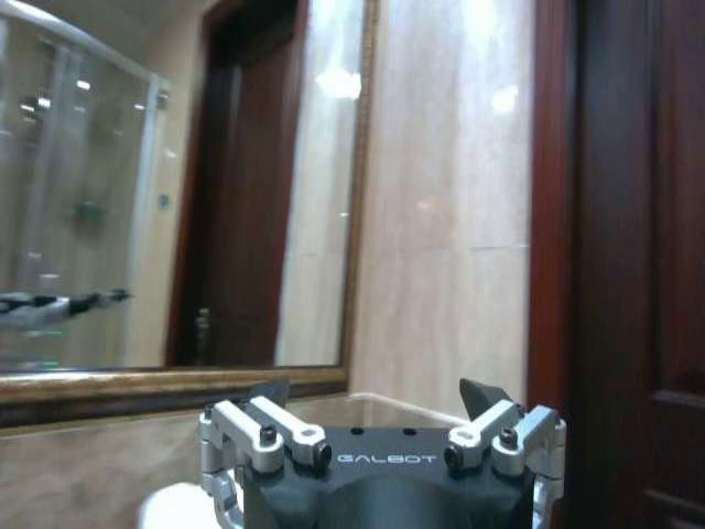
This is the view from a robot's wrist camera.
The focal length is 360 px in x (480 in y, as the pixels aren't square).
The camera sees the point at (x=506, y=299) at a depth of 0.75 m.
The point at (x=506, y=299) and the point at (x=147, y=360) are 1.57 m apart.
The z-distance from the camera to the point at (x=263, y=61) is 1.57 m.
Seen from the camera, the point at (x=147, y=360) lies at a depth of 1.63 m.
Of the point at (x=155, y=300) and the point at (x=240, y=315), nearest the camera position is the point at (x=240, y=315).
The depth at the point at (x=127, y=474) is 0.51 m.
From the viewpoint of this photo, the point at (x=66, y=180) is 1.80 m away.
The point at (x=155, y=300) lies at a distance from the point at (x=240, y=315) of about 0.54 m.
